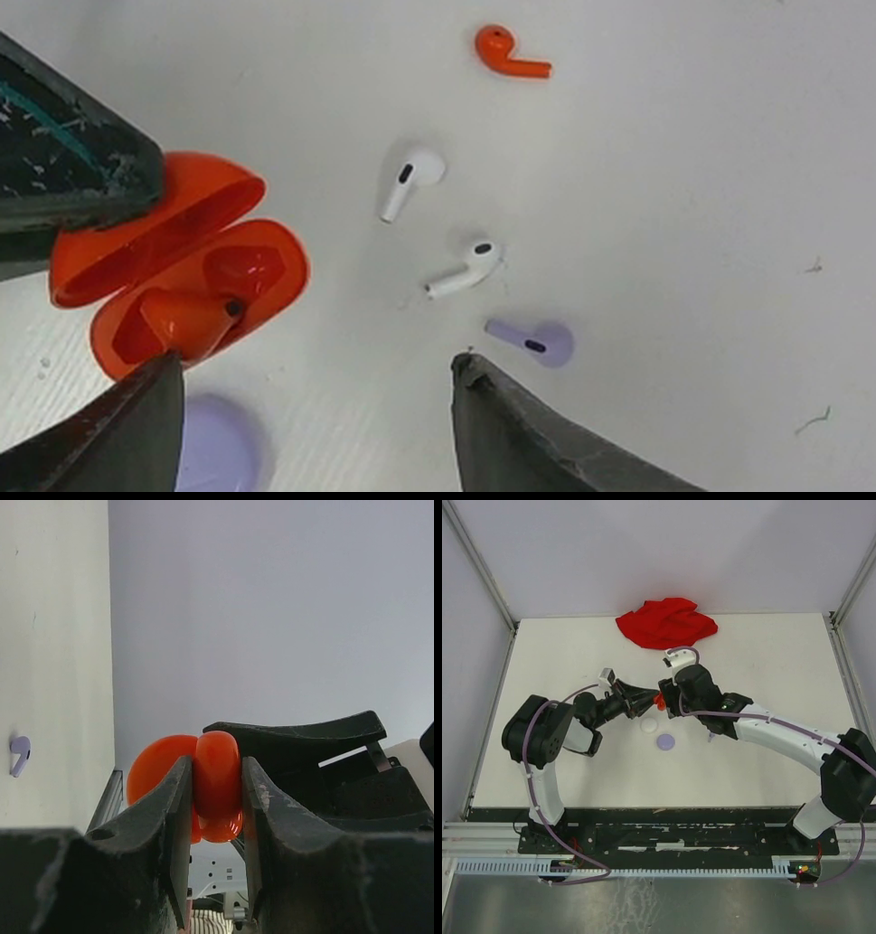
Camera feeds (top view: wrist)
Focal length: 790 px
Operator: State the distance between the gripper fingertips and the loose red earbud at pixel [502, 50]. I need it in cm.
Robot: 19.9 cm
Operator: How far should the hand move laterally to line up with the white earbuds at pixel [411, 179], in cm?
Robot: right: 3.4 cm
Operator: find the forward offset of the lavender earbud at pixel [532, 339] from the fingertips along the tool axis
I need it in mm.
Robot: 83 mm
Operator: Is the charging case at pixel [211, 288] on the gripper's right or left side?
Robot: left
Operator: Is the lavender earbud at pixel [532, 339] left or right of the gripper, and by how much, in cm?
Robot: right: 7.8 cm
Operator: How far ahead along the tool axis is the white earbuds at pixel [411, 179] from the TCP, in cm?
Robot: 13.4 cm
